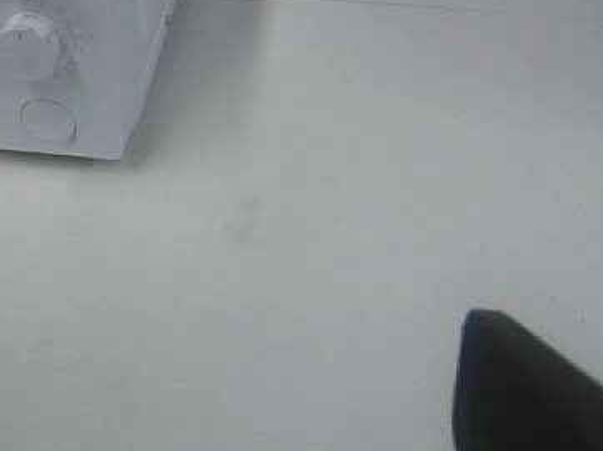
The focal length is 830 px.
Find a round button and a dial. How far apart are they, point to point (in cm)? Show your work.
Round button: pixel (47, 118), depth: about 52.6 cm
Dial: pixel (32, 42), depth: about 46.8 cm
Difference across the image: about 4.1 cm
Depth difference = 52.6 - 46.8 = 5.8 cm
Straight-line distance = sqrt(difference across the image^2 + depth difference^2) = sqrt(4.1^2 + 5.8^2) = 7.1 cm
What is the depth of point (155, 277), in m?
0.485
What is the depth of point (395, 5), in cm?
70.3
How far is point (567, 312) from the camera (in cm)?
46.9
